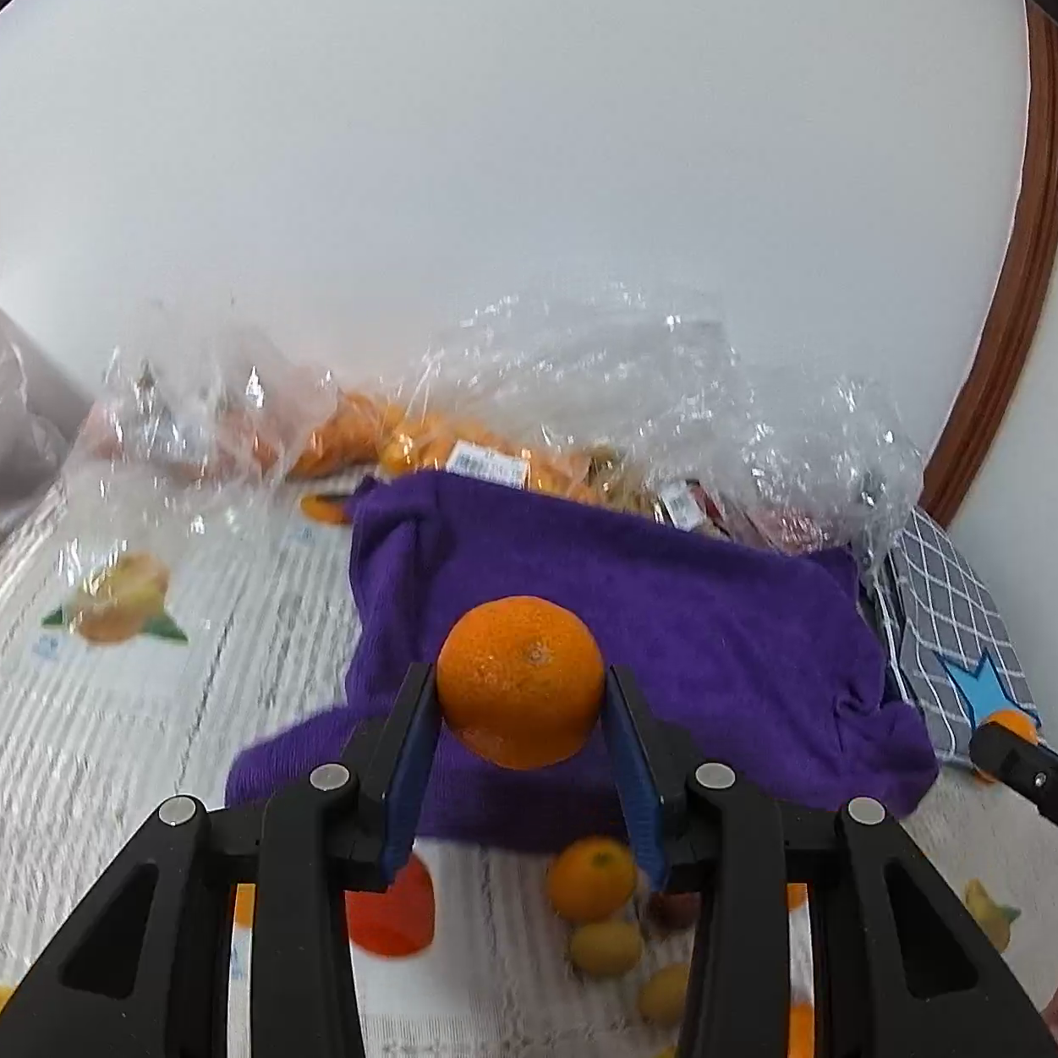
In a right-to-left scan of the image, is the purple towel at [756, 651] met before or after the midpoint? Before.
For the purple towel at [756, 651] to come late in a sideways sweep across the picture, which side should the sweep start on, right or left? Left.
